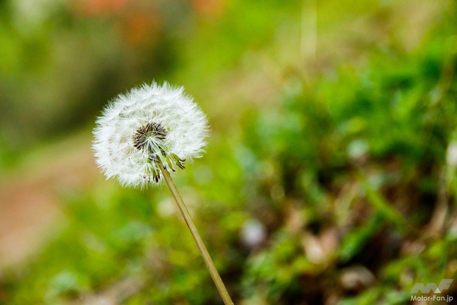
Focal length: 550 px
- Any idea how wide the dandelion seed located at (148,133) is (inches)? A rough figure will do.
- Around 2 inches
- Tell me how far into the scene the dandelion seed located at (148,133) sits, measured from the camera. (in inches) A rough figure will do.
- Around 8 inches
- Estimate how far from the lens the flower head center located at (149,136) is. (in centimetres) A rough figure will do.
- Around 21 centimetres
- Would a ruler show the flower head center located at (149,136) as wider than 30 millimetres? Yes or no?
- No
